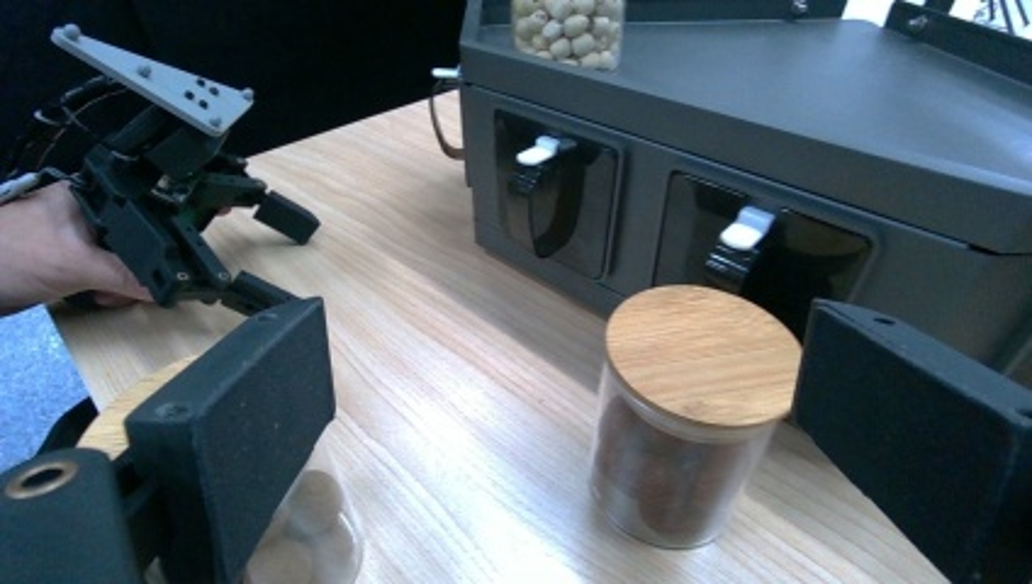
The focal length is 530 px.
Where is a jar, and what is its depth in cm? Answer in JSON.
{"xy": [697, 388], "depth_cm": 14.7}
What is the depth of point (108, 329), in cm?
27.0
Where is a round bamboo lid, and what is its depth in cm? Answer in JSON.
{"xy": [704, 351], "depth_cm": 15.8}
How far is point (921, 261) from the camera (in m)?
0.156
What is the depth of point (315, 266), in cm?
31.9
